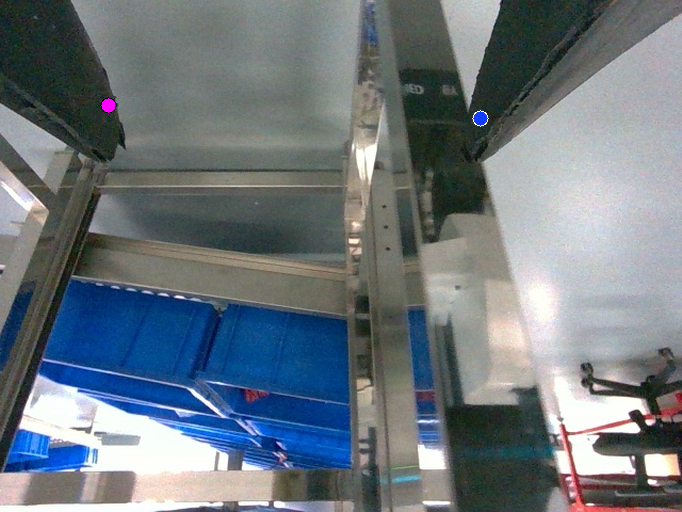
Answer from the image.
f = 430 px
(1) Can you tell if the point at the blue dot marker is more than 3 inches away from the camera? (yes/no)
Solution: yes
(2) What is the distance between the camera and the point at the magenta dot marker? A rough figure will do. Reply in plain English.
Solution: Around 4 inches.
